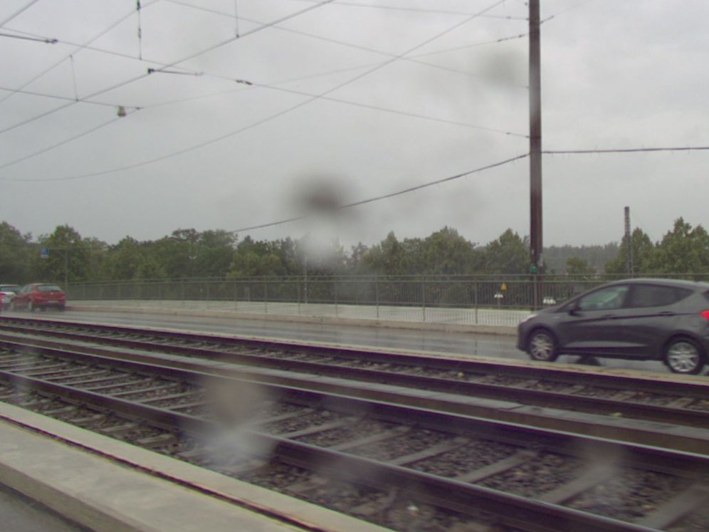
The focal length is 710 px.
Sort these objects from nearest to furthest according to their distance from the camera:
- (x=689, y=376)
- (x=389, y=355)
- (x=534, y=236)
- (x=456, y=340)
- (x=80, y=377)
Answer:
1. (x=689, y=376)
2. (x=80, y=377)
3. (x=389, y=355)
4. (x=456, y=340)
5. (x=534, y=236)

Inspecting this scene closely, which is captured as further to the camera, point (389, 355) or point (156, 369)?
point (389, 355)

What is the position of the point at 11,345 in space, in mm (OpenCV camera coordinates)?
(-6978, 1577, 15617)

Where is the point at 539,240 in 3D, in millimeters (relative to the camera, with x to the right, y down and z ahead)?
(6440, -870, 24040)

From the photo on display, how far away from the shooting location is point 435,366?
10.2m

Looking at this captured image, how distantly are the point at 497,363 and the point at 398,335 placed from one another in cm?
1151

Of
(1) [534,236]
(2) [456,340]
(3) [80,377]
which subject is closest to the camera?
(3) [80,377]

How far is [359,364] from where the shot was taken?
1126 centimetres

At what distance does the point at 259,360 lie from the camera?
12.5 m

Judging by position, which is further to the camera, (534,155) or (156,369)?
(534,155)

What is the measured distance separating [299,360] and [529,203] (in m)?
14.1

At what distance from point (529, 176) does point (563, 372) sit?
51.9 ft

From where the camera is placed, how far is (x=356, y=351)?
505 inches

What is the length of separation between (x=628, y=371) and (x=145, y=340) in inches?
437

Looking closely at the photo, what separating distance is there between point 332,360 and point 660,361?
520cm

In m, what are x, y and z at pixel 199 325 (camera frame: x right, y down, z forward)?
(-6.29, 2.38, 30.46)

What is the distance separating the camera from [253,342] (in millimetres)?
15181

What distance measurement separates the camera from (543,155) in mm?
23795

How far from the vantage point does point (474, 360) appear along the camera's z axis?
36.5 ft

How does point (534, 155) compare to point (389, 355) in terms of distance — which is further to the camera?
point (534, 155)

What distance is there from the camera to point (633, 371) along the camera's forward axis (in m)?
9.26

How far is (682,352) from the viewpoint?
1010 cm

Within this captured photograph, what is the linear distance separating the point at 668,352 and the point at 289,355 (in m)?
6.29
